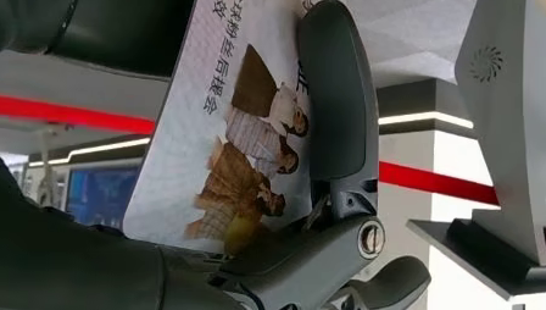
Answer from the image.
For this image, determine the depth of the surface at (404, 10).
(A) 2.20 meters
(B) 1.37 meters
(A)
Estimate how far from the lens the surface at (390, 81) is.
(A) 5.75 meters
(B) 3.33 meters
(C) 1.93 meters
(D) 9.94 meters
(B)
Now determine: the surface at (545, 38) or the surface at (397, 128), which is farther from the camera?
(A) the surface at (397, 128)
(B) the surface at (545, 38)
(A)
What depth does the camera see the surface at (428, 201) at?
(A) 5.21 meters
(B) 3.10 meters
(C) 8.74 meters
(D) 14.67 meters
(B)
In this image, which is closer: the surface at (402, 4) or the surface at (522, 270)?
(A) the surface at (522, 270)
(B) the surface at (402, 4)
(A)
